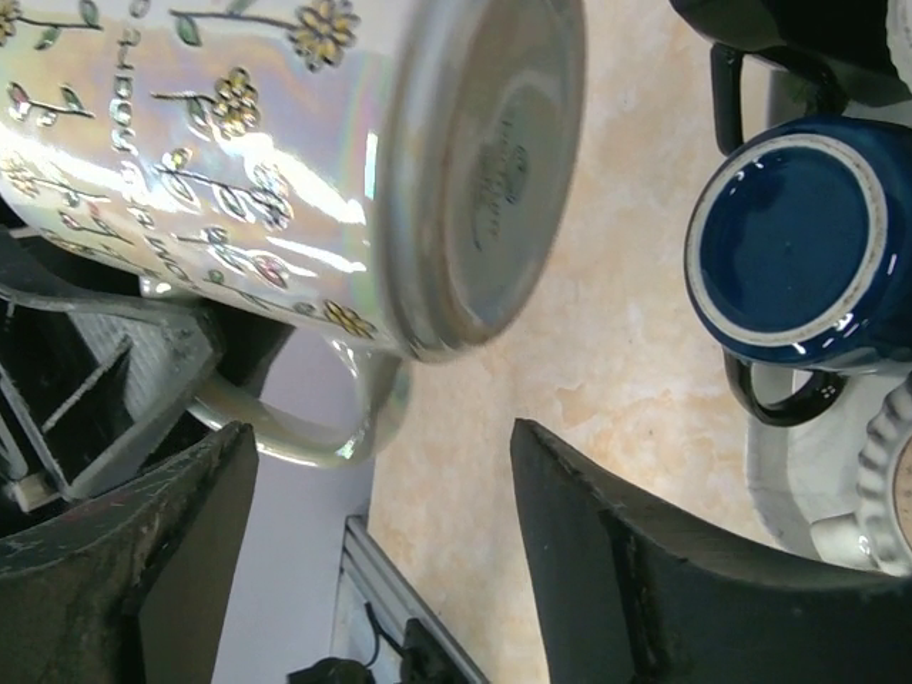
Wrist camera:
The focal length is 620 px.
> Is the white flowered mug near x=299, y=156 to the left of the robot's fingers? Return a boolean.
true
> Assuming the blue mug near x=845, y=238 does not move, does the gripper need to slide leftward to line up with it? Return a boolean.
false
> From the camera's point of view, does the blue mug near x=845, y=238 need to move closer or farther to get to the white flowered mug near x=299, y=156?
closer
